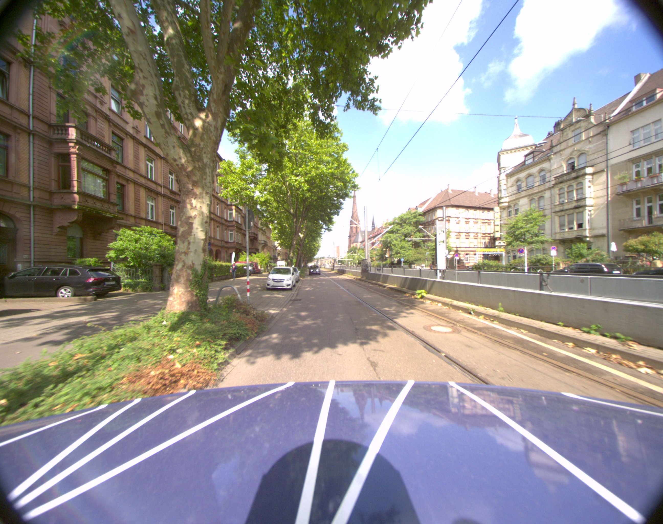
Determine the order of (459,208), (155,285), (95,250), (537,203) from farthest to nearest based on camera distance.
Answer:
1. (459,208)
2. (537,203)
3. (95,250)
4. (155,285)

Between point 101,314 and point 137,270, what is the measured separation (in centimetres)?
1004

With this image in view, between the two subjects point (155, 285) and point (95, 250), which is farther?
point (95, 250)

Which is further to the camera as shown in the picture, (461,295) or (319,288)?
(319,288)

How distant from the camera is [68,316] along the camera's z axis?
7379 mm

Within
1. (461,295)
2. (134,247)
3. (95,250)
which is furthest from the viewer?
(95,250)

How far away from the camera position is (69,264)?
13955 mm

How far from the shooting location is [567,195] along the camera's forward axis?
2839 cm

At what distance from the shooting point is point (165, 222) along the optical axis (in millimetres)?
23079

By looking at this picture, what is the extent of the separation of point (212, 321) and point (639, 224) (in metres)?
37.5

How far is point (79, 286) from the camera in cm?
956

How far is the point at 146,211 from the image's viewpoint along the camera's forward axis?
20.7m

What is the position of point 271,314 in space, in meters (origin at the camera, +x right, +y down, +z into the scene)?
(-2.15, 1.74, 8.18)

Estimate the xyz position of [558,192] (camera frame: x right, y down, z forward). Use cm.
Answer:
(2849, -906, 2934)

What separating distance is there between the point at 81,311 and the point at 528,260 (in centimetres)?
3779

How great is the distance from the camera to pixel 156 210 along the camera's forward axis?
72.3ft

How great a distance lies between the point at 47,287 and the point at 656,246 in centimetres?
3764

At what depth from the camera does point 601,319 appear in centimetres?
408

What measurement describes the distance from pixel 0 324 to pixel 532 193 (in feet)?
158

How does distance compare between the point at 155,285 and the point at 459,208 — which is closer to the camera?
the point at 155,285

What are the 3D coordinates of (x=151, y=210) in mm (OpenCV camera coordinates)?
(-17160, -5118, 22048)

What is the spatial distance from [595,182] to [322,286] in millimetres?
33218

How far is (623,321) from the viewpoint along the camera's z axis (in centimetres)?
383
